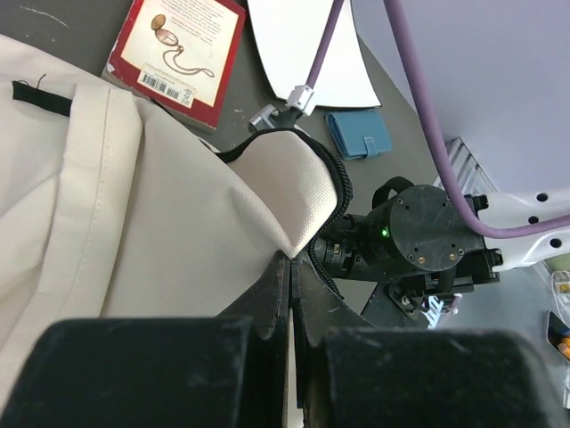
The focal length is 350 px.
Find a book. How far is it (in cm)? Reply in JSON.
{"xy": [175, 49], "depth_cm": 40.5}
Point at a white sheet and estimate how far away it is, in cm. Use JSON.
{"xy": [288, 27], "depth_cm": 51.8}
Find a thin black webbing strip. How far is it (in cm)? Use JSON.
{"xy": [58, 104], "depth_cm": 24.9}
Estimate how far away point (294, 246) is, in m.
0.132
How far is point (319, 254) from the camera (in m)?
0.276
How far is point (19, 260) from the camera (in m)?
0.221
